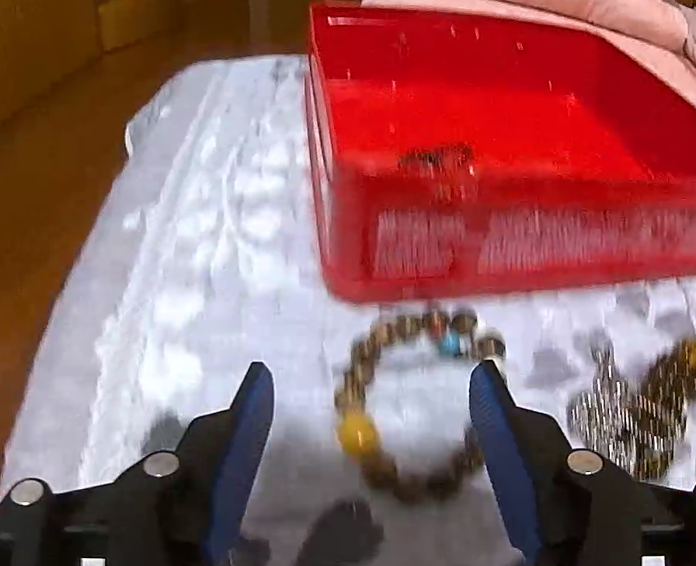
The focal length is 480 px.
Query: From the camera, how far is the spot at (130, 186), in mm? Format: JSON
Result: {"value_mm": 248}
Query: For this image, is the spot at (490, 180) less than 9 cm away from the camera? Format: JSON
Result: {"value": false}
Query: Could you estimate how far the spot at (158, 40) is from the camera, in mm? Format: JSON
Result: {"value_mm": 1675}
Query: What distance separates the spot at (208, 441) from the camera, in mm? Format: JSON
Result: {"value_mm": 87}
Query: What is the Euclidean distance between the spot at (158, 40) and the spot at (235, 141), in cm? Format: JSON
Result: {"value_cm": 180.7}
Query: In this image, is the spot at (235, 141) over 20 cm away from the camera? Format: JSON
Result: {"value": true}
